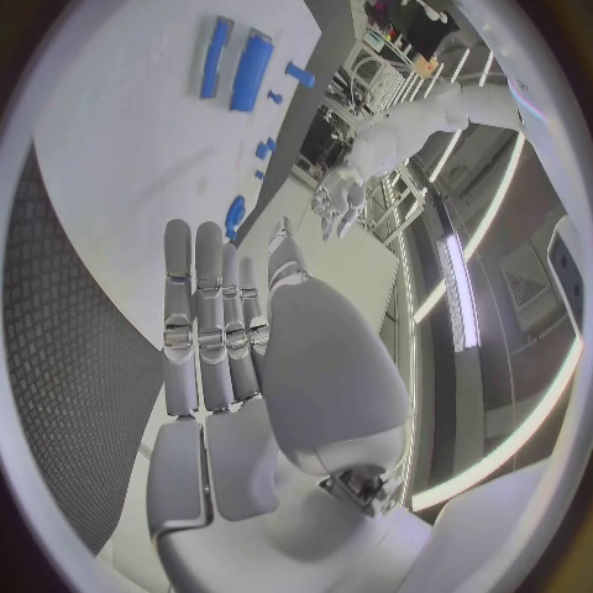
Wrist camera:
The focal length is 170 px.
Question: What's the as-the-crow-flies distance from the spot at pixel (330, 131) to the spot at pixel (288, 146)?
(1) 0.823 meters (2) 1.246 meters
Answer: 2

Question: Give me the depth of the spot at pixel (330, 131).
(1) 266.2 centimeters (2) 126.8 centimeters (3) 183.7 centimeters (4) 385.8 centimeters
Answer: 2

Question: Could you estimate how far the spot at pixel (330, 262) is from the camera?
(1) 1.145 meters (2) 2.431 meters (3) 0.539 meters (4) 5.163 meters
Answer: 1

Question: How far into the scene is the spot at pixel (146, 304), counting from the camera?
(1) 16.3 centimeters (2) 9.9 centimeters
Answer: 1

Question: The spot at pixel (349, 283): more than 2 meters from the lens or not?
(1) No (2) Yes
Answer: 1

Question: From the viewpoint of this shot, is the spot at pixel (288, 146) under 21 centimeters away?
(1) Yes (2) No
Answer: 2

